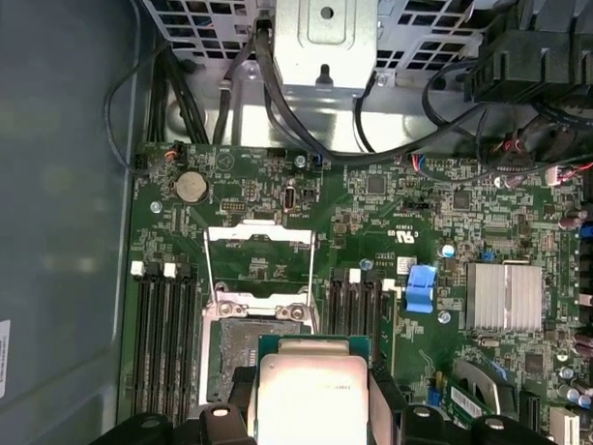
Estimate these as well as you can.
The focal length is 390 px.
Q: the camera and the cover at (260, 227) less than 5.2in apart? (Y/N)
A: N
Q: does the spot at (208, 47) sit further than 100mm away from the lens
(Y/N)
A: Y
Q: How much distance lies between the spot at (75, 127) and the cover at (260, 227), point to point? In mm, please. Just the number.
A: 120
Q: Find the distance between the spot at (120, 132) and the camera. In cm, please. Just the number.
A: 23.6
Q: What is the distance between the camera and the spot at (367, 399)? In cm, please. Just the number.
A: 14.7
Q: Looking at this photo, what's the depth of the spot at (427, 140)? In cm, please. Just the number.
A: 24.9
